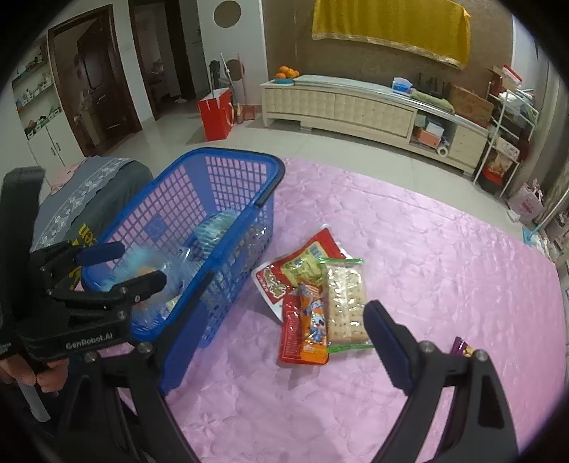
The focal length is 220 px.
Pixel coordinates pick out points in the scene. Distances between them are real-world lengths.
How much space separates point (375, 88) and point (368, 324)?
5.293 feet

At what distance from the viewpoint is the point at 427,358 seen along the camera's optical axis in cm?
6.1

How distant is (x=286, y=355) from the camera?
234 millimetres

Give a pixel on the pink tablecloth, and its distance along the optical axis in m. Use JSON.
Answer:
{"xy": [427, 249], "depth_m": 0.327}

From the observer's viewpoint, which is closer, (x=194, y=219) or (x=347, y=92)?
(x=194, y=219)

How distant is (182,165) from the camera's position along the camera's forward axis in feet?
1.00

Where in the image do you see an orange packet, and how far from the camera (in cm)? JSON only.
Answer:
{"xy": [313, 324], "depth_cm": 23.3}

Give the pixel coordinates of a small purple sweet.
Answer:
(462, 347)

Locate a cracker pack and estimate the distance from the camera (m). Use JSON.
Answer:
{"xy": [345, 303], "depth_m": 0.266}

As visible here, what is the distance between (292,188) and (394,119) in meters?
1.28

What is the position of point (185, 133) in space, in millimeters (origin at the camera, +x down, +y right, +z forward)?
(-1043, -963, 1757)

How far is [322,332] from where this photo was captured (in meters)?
0.23

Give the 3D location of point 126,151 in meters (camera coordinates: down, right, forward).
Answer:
(-0.983, -1.726, 1.754)

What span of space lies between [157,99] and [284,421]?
15.077ft

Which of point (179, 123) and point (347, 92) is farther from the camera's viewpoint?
point (179, 123)

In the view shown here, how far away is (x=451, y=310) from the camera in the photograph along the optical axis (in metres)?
0.26

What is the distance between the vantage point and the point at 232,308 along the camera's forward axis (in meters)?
0.28

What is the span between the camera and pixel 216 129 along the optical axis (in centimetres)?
148.7

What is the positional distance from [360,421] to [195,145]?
74.47 inches

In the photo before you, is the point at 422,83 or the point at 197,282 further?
the point at 422,83

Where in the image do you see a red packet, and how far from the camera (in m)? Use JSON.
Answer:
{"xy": [274, 281], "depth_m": 0.285}

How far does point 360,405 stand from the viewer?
195 millimetres
